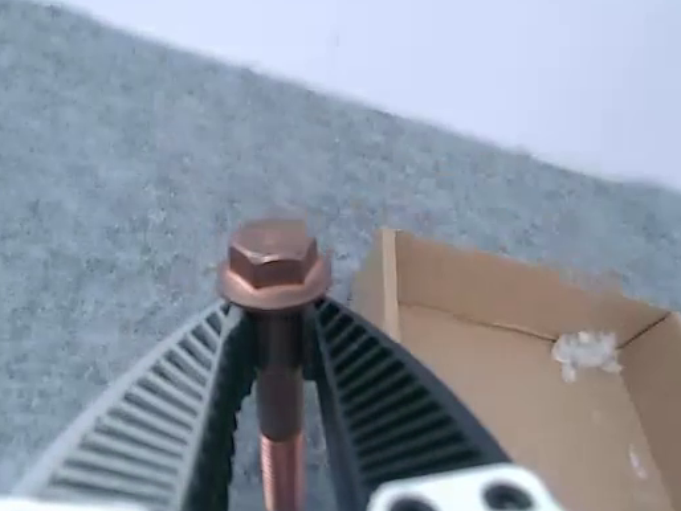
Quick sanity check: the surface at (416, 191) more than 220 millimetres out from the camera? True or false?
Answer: true
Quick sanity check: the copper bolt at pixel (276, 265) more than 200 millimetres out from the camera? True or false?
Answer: false
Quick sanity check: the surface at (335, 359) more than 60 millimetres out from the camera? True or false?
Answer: true
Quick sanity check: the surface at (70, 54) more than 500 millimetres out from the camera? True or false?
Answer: false
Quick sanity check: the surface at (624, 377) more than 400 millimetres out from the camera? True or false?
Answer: false
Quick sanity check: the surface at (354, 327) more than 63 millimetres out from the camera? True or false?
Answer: true
